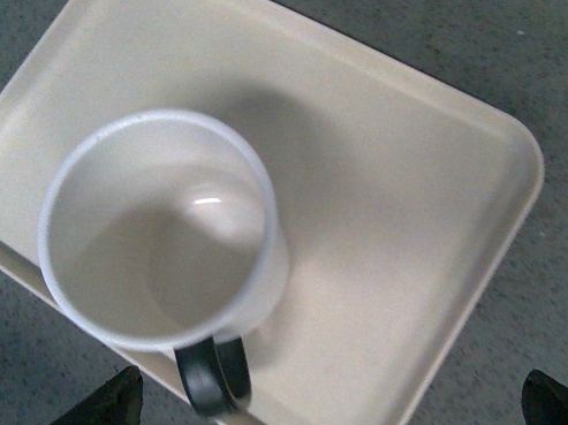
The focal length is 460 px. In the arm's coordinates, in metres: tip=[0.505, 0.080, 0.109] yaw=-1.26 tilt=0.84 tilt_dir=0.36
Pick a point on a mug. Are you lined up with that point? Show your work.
Mug: at (163, 250)
Where the gripper would land if lowered straight down: (321, 407)
Offset right in the image: about -0.089 m
Offset up in the image: about 0.082 m
Image right, in the arm's axes = (cos(yaw), sin(yaw)) = (cos(-1.26), sin(-1.26)) = (0.306, -0.952)
Image up, in the arm's axes = (-sin(yaw), cos(yaw)) = (0.952, 0.306)
Move = offset right * image right + offset up * image up = -0.089 * (0.306, -0.952) + 0.082 * (0.952, 0.306) = (0.051, 0.110) m
Goal = tip + move = (0.505, 0.080) + (0.051, 0.110) = (0.556, 0.190) m
Distance to move = sqrt(0.051^2 + 0.110^2) = 0.121 m
Lined up (within 0.02 m)? 0.121 >= 0.02, so no
